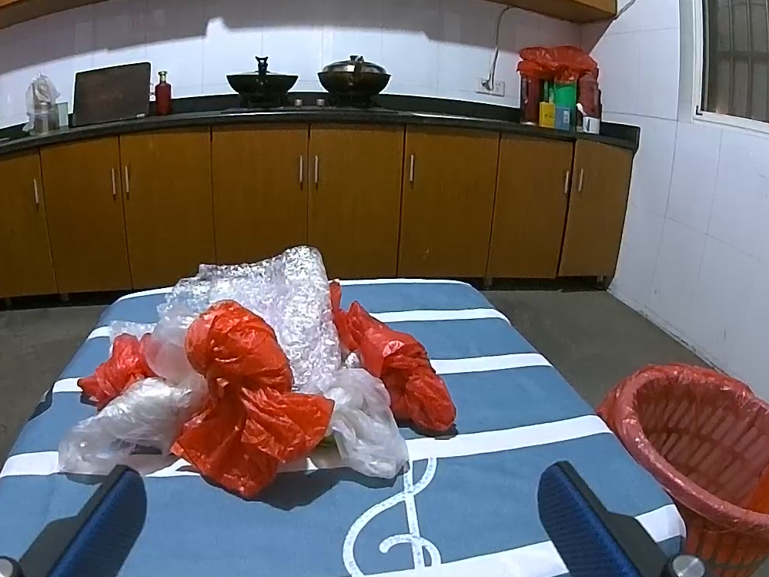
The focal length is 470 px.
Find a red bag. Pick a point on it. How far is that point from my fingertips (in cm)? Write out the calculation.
Where the fingertips would meet: at (345, 464), depth ≈ 13.1 cm
Red bag: at (255, 425), depth ≈ 31.5 cm
Forward = object depth − fingertip depth = 31.5 − 13.1 = 18.4 cm
Right of the fingertips ≈ -6.1 cm
Down from the fingertips ≈ 2.3 cm
Total distance = √(forward² + right² + down²) = √(18.4² + (-6.1)² + 2.3²) = 19.5 cm
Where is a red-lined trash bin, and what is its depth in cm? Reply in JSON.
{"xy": [743, 474], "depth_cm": 42.7}
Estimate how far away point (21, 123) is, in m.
1.88
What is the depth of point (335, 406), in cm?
36.1
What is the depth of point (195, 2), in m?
1.80
